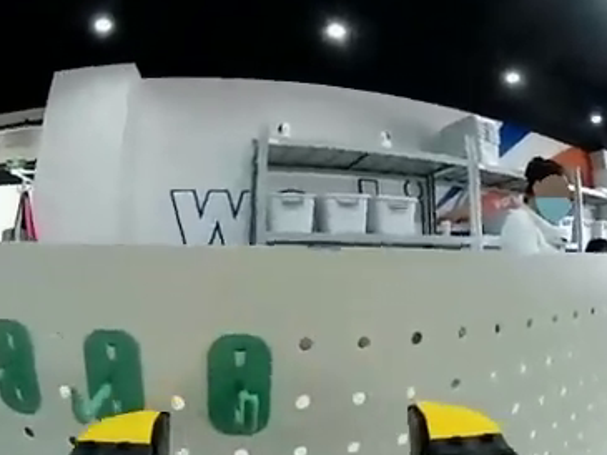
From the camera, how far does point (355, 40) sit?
257.6 centimetres

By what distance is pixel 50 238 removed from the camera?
1.990 meters

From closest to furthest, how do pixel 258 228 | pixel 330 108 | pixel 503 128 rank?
pixel 258 228 < pixel 330 108 < pixel 503 128

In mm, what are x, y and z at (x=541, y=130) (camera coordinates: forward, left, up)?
(3492, -2929, 1228)

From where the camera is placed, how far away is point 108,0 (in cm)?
195.8

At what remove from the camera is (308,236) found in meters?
2.077

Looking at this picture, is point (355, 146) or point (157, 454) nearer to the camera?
point (157, 454)

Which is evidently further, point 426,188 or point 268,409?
point 426,188

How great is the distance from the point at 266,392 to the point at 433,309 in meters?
0.081

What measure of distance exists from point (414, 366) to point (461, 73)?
3.416 m

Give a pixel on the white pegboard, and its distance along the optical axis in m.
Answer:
(409, 372), 0.144 m

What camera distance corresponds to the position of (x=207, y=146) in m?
2.571

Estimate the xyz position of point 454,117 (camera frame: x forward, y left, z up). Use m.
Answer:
(3.160, -1.510, 1.109)

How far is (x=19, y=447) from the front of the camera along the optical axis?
10.2 centimetres

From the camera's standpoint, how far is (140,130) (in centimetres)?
246.8

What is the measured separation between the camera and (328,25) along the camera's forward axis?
242.2cm

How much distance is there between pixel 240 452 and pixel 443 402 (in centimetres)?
9.8

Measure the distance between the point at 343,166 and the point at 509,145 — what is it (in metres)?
2.098
